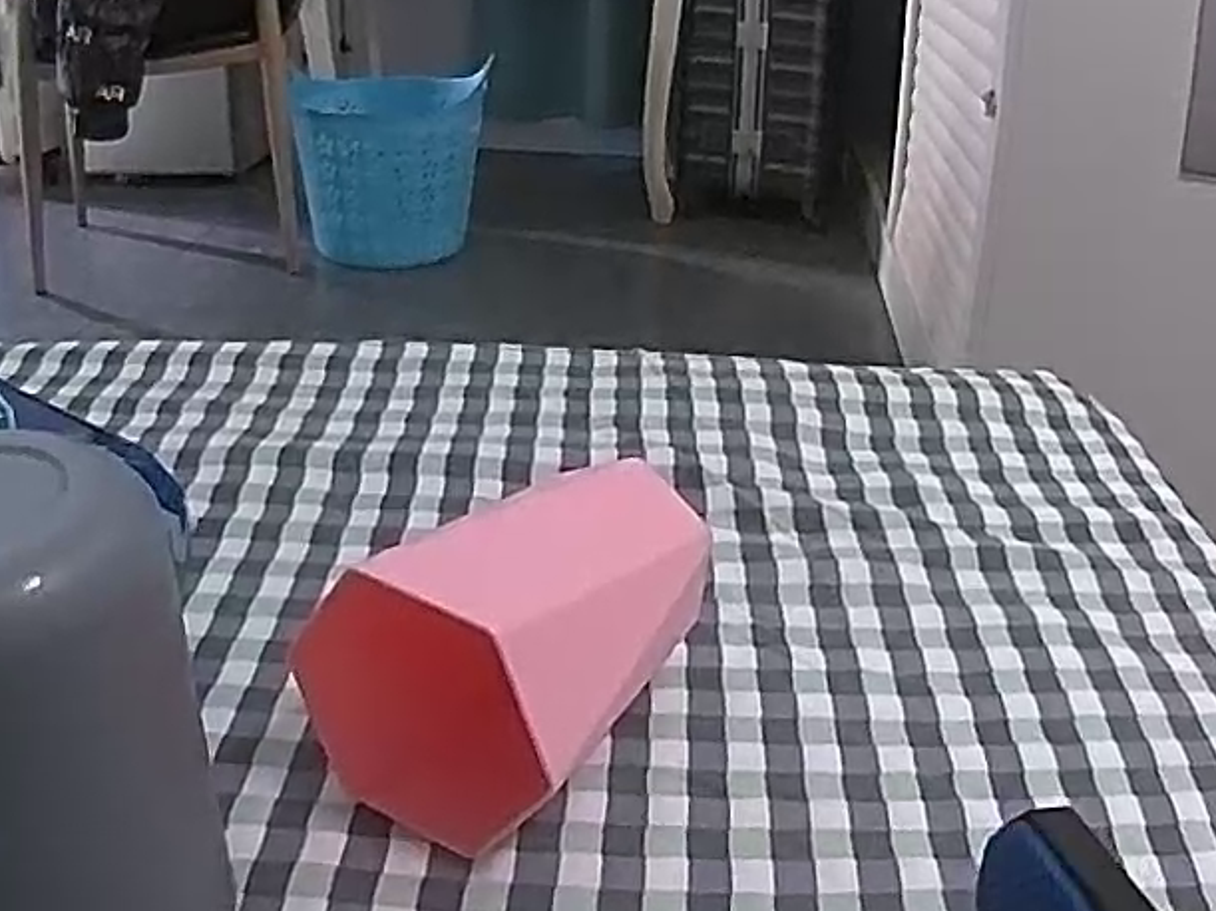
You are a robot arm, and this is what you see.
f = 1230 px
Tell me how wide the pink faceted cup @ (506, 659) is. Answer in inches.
Approximately 2.3 in.
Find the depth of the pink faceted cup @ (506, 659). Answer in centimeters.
Approximately 23.0 cm.
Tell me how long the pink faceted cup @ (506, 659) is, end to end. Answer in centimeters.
Approximately 10.9 cm.
